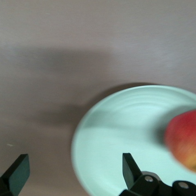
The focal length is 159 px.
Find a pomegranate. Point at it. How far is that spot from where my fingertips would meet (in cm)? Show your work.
Where the fingertips would meet: pixel (76, 156), depth ≈ 16.4 cm
Pomegranate: pixel (193, 139), depth ≈ 18.4 cm
Forward = object depth - fingertip depth = 18.4 - 16.4 = 2.0 cm
Right of the fingertips ≈ 13.7 cm
Down from the fingertips ≈ -1.2 cm
Straight-line distance = √(forward² + right² + down²) = √(2.0² + 13.7² + (-1.2)²) = 13.9 cm
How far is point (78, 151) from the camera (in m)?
0.26
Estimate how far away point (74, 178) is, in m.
0.29
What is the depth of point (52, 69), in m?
0.25
